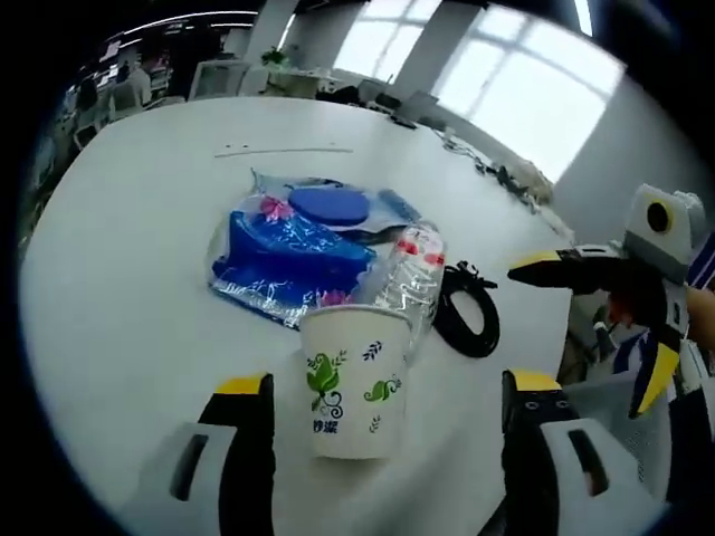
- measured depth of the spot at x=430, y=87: 209.6 centimetres
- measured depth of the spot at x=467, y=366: 21.4 centimetres
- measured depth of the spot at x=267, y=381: 9.7 centimetres
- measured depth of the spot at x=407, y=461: 13.5 centimetres
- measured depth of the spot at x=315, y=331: 12.6 centimetres
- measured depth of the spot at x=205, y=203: 21.5 centimetres
